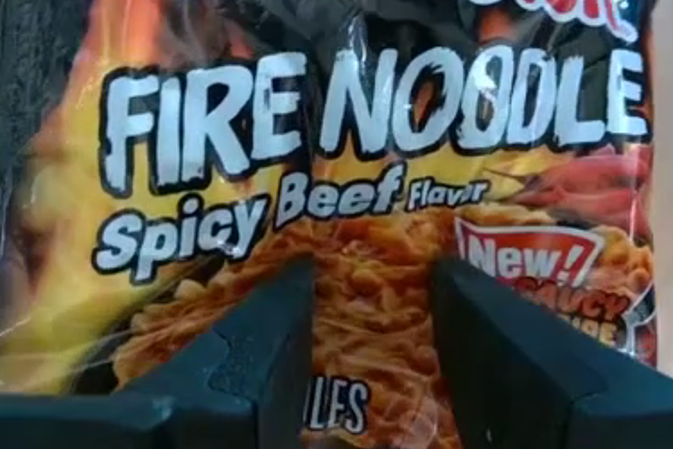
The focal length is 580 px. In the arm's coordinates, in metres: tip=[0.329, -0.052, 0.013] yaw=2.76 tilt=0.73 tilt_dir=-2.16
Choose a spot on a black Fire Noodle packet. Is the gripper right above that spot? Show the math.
Black Fire Noodle packet: at (329, 187)
Spot straight below the gripper: (369, 276)
Error right in the image ≈ -0.011 m
Error up in the image ≈ 0.011 m
Image right, in the arm's axes = (cos(yaw), sin(yaw)) = (cos(2.76), sin(2.76)) = (-0.928, 0.372)
Image up, in the arm's axes = (-sin(yaw), cos(yaw)) = (-0.372, -0.928)
Move = error right × image right + error up × image up = -0.011 × (-0.928, 0.372) + 0.011 × (-0.372, -0.928) = (0.006, -0.014) m
Target = tip + move = (0.329, -0.052) + (0.006, -0.014) = (0.335, -0.066) m
Length of the move = √(0.006² + (-0.014)²) = 0.015 m
Lined up (within 0.02 m)? 0.015 < 0.02, so yes
